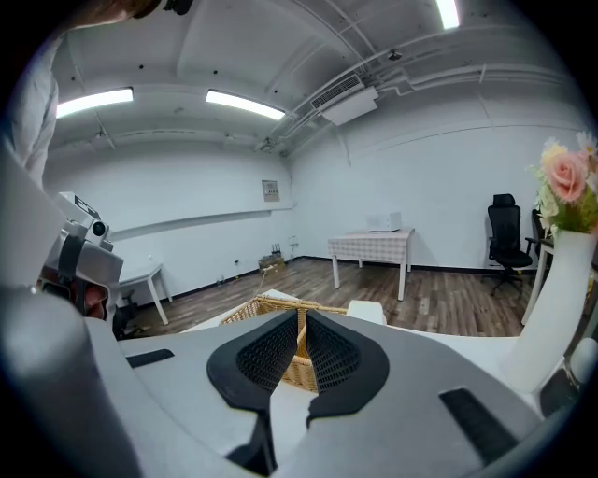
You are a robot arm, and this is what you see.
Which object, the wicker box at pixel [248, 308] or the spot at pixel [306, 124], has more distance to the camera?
The spot at pixel [306, 124].
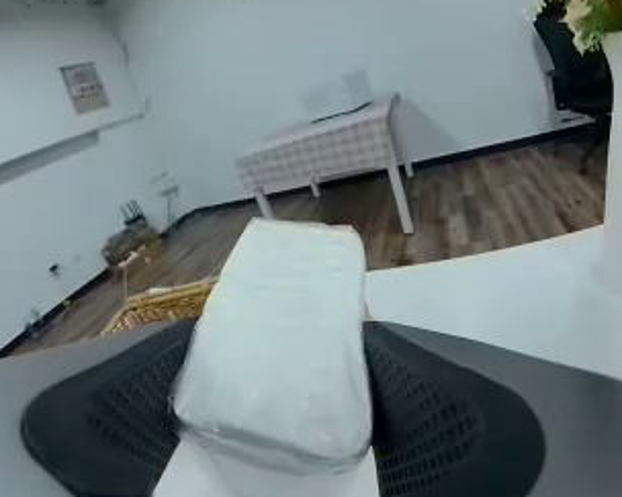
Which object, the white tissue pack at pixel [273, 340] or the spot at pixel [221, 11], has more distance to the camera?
The spot at pixel [221, 11].
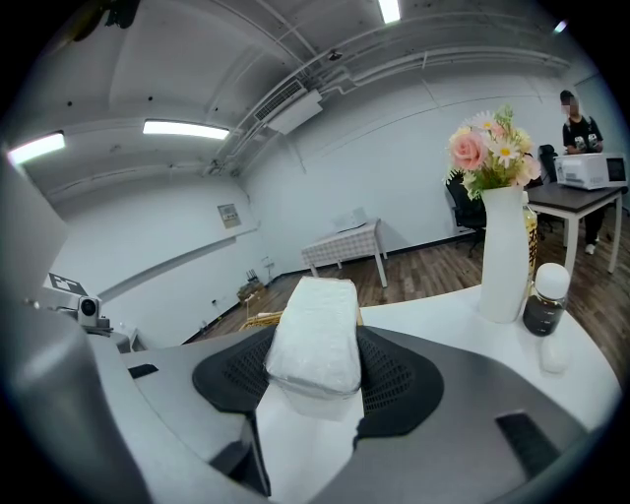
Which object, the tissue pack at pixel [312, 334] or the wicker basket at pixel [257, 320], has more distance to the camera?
The wicker basket.
